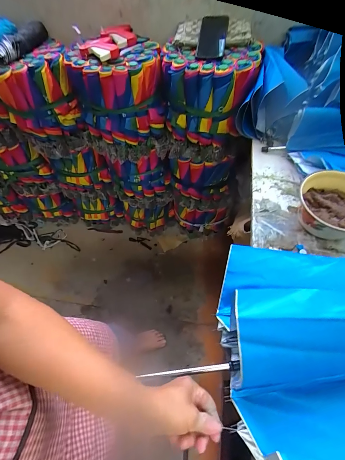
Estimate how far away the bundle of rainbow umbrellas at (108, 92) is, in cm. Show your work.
Endpoints: (138, 42), (137, 144)
Real size ≈ 32.8 cm
Size in pixels = √((138 − 137)² + (144 − 42)²) = 102 px
Focal length ≈ 230 px
Depth = focal length × real size / size in pixels = 230 × 32.8 / 102 = 74.0 cm
